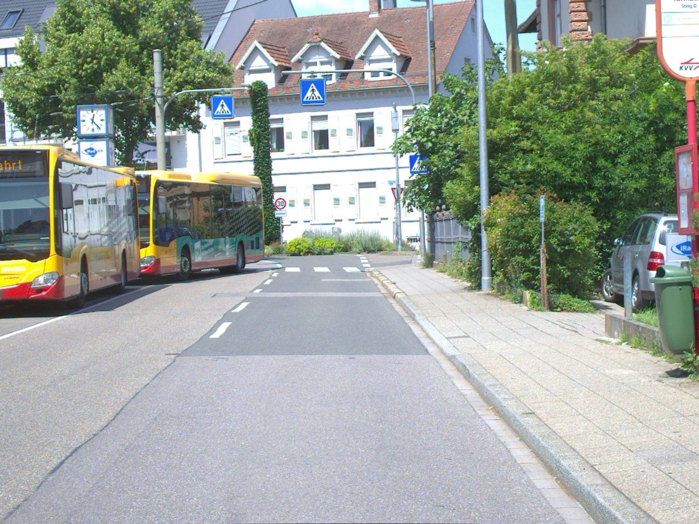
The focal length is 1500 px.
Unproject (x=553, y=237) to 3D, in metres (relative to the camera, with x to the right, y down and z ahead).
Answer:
(3.22, -0.38, 23.69)

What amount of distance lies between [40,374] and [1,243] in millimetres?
10936

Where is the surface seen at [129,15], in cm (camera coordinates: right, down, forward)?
(-859, -961, 5852)

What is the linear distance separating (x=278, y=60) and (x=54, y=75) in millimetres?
23868

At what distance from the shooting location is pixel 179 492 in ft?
27.8

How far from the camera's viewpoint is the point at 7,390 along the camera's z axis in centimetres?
1404

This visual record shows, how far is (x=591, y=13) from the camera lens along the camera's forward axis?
3655cm

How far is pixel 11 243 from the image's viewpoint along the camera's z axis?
25.9 metres

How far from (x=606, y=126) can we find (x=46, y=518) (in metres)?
20.9

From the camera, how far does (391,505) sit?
8283 millimetres

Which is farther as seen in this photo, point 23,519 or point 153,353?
point 153,353

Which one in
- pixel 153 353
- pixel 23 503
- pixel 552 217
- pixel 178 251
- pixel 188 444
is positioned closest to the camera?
pixel 23 503

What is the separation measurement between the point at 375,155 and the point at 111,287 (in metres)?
48.5

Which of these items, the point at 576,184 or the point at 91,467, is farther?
the point at 576,184

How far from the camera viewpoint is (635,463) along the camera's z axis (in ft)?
28.9

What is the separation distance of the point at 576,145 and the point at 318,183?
170ft

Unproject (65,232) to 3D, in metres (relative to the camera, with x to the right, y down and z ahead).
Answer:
(-4.91, -0.50, 25.90)

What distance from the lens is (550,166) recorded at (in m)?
27.5

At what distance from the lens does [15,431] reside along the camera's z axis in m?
11.2

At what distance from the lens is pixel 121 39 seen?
56.2 metres

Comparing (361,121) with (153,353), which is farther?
(361,121)

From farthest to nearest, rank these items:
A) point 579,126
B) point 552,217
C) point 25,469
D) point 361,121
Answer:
1. point 361,121
2. point 579,126
3. point 552,217
4. point 25,469

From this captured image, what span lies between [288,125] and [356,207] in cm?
591
